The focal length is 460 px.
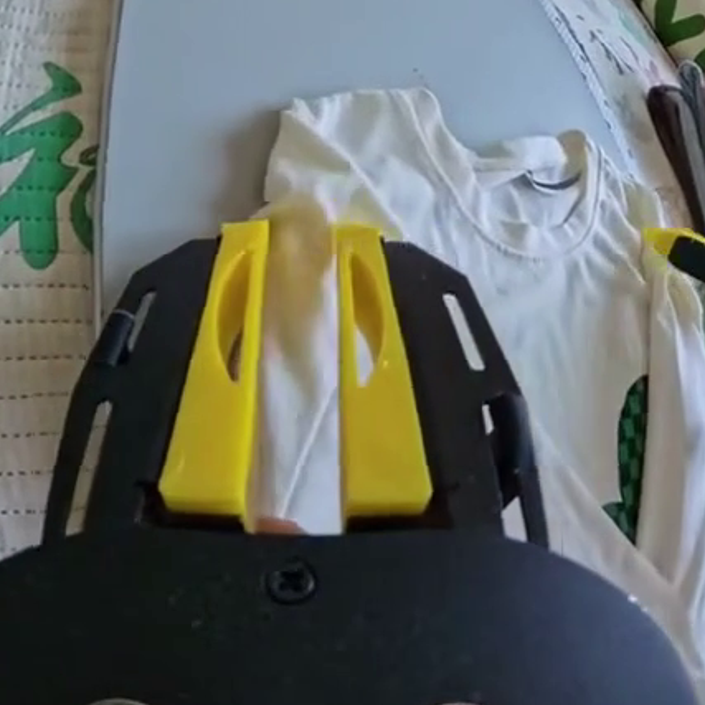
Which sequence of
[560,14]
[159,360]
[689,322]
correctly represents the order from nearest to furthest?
[159,360] → [689,322] → [560,14]

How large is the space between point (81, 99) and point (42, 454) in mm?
168

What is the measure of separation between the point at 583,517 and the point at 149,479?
289 mm

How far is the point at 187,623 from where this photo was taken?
50mm

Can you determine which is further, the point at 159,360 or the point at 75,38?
the point at 75,38

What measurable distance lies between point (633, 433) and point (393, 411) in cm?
32.4

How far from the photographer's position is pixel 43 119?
6.70 inches

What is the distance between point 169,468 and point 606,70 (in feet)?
2.402

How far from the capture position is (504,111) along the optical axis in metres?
0.333

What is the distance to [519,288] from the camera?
284 millimetres

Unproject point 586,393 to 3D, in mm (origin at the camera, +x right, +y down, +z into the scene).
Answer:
(160, 35, 304)

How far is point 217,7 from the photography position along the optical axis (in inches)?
8.38

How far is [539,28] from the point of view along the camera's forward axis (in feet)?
1.425

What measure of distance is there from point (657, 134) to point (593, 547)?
0.605 metres

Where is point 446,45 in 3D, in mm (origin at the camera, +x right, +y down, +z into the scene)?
(85, -246, 320)

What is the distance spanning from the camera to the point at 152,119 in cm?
18.3

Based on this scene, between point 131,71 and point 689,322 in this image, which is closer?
point 131,71

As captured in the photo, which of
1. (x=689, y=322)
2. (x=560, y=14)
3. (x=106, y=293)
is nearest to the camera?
(x=106, y=293)

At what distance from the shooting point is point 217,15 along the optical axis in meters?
0.211

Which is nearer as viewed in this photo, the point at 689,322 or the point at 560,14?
the point at 689,322

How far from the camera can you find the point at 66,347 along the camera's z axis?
166mm

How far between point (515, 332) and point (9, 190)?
0.281 metres

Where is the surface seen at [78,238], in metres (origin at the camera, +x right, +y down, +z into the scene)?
(-0.118, -0.044, 0.173)
